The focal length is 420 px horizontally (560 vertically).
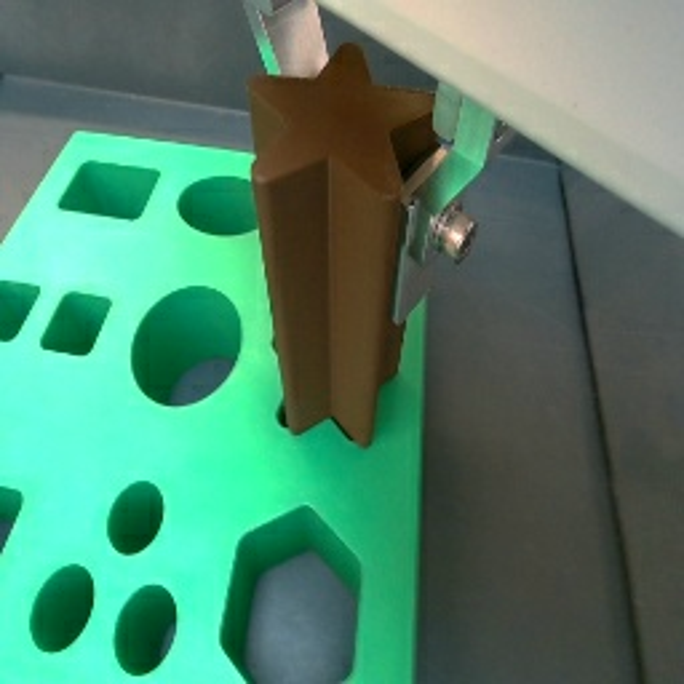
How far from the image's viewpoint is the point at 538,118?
68mm

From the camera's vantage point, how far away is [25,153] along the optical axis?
341 millimetres

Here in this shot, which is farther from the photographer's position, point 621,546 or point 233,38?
point 233,38

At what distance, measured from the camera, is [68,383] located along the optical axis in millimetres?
190

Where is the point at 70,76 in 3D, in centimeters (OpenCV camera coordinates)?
(-24.3, -18.4, 38.0)

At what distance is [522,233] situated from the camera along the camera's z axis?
308 millimetres

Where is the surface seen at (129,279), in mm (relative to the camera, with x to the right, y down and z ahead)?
(-108, -25, 218)

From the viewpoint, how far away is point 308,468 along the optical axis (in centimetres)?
17.4

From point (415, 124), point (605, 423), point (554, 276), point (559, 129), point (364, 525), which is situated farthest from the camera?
point (554, 276)

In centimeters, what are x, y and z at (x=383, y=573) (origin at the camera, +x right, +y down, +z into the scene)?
(1.9, 6.6, 15.7)

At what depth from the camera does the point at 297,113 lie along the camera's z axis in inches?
4.55

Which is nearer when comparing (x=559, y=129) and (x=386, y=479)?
(x=559, y=129)

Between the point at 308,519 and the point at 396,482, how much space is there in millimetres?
40

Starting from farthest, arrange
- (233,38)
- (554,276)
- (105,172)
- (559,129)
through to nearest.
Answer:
(233,38) → (554,276) → (105,172) → (559,129)

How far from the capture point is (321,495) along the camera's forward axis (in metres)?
0.170

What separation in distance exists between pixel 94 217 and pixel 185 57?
0.171 metres

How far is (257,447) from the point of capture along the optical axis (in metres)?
0.178

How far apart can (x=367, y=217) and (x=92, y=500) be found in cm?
14.2

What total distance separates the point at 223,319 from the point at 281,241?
0.125 meters

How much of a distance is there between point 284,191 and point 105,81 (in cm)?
36.8

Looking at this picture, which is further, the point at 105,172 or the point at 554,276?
the point at 554,276

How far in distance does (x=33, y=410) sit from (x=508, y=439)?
0.239 meters

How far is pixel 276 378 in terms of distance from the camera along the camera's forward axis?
0.194 metres
